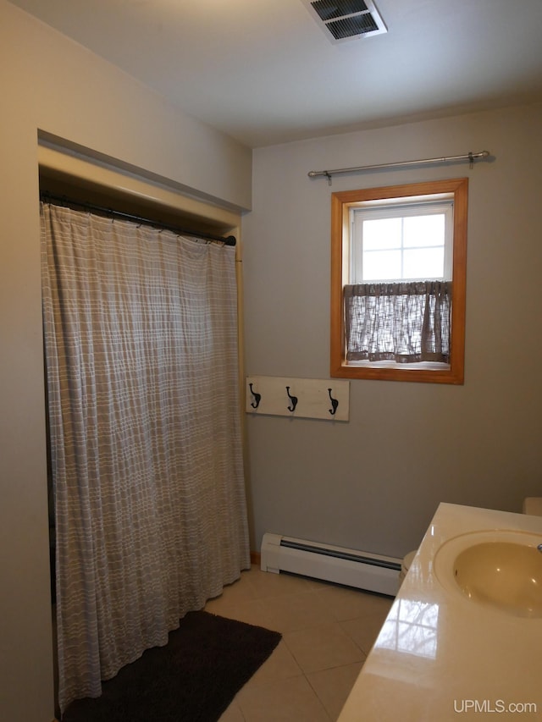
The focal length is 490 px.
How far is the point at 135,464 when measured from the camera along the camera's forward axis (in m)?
2.14

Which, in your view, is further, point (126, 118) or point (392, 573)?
point (392, 573)

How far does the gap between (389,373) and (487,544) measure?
4.00 ft

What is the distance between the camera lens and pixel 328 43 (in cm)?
176

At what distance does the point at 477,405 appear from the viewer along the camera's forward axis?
8.05 feet

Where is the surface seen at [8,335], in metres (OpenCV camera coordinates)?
(-0.84, -0.08, 1.57)

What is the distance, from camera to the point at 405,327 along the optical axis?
2635 millimetres

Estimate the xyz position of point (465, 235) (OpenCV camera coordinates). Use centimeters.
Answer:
(95, -61, 242)

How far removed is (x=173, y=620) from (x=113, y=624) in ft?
1.32

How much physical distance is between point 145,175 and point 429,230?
1.48 m

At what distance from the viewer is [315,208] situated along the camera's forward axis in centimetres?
277

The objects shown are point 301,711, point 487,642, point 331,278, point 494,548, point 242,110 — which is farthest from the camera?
point 331,278

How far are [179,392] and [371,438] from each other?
3.50 ft

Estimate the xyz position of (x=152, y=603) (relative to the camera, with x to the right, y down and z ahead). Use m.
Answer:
(-0.53, 1.08, 2.20)

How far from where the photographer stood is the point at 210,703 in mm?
1932

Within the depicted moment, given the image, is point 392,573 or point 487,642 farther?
point 392,573

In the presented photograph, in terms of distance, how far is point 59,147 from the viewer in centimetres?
179

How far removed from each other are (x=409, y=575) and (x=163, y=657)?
1.42 m

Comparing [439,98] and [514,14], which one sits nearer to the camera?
[514,14]

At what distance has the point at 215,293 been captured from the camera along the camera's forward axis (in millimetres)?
2732

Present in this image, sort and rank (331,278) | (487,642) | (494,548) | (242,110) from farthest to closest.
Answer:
1. (331,278)
2. (242,110)
3. (494,548)
4. (487,642)

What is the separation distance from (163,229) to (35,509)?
1.36m

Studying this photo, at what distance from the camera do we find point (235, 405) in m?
2.85
